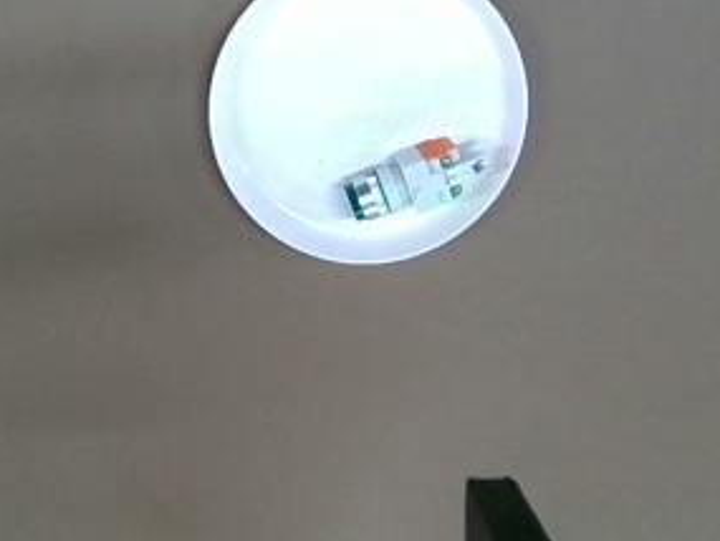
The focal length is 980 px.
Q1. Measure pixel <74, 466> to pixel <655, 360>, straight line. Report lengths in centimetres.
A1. 38 centimetres

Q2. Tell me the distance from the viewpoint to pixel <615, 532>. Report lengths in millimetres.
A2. 697 millimetres

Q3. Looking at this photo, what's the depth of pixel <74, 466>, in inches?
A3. 25 inches

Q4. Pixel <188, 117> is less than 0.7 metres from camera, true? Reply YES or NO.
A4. YES

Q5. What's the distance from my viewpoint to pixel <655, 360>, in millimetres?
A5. 657 millimetres

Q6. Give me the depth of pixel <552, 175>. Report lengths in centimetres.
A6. 61 centimetres

